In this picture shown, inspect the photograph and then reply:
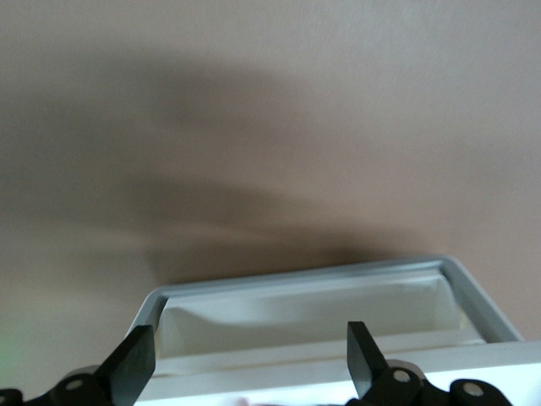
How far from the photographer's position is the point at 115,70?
0.231 meters

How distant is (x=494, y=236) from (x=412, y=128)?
0.425 ft

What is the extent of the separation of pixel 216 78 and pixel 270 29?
1.92 inches

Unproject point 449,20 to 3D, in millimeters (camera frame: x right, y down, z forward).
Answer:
(114, -121, 211)

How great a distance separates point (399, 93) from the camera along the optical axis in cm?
23.3

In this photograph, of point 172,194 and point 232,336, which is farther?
point 232,336

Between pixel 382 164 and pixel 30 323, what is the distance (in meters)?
0.396

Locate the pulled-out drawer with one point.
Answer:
(313,309)

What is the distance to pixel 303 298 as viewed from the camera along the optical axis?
0.293 m

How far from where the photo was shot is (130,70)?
23.1 centimetres

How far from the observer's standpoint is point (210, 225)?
28.8cm

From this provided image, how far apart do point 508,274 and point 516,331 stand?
0.370 ft

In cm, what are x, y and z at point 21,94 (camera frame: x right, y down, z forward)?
(-18.7, -8.3, 24.1)

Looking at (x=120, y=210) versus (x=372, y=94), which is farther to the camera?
(x=120, y=210)

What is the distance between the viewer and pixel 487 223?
278mm

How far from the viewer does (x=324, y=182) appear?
0.266 m

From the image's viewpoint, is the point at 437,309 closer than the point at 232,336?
Yes

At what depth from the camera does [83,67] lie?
0.231 meters
